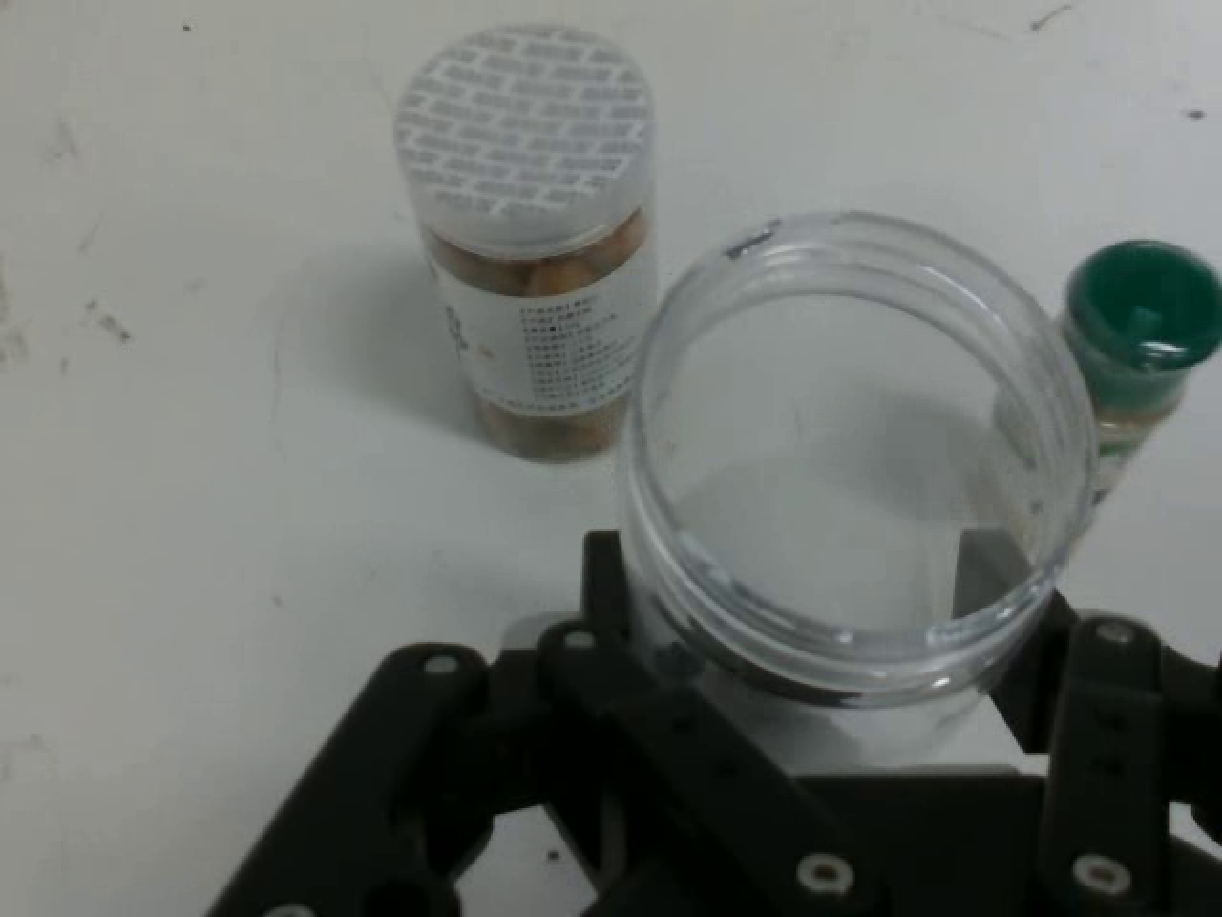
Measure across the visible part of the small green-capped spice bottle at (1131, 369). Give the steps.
Physical size ≈ 3.6 cm
Opposite edges: (1060, 320), (1179, 402)
Apparent size = √((1179 - 1060)² + (402 - 320)²) = 145 px
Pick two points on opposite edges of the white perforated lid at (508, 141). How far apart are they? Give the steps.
Physical size ≈ 6.2 cm
Opposite edges: (396, 141), (652, 141)
Apparent size = 652 - 396 = 256 px
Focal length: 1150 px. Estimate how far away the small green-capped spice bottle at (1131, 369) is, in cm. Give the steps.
Distance = focal length · physical size / apparent size = 1150 · 3.6 / 145 = 28.6 cm
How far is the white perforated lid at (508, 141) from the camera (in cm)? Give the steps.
Distance = focal length · physical size / apparent size = 1150 · 6.2 / 256 = 27.9 cm
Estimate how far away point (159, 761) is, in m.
0.330
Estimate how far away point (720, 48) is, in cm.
45.4
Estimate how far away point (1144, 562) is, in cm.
34.8
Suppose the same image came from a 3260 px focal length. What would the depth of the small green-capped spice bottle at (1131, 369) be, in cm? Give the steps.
Distance = focal length · physical size / apparent size = 3260 · 3.6 / 145 = 80.9 cm
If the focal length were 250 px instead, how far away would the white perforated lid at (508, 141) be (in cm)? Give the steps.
Distance = focal length · physical size / apparent size = 250 · 6.2 / 256 = 6.1 cm
